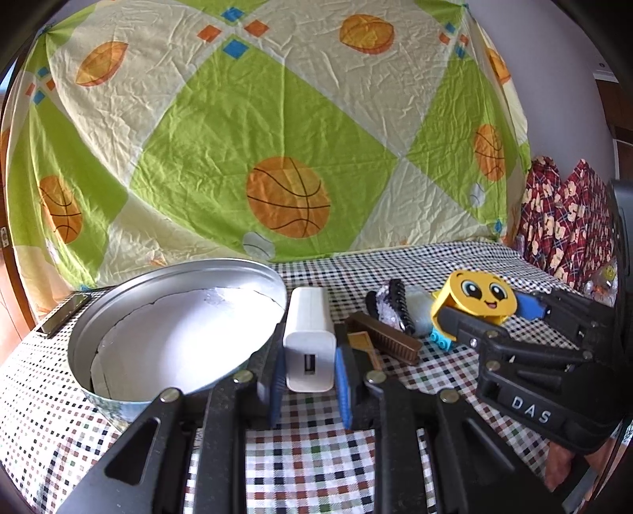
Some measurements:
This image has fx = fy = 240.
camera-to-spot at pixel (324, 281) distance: 40.9 cm.
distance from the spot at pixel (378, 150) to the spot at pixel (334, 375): 45.1 cm.
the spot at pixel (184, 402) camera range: 6.5 cm.
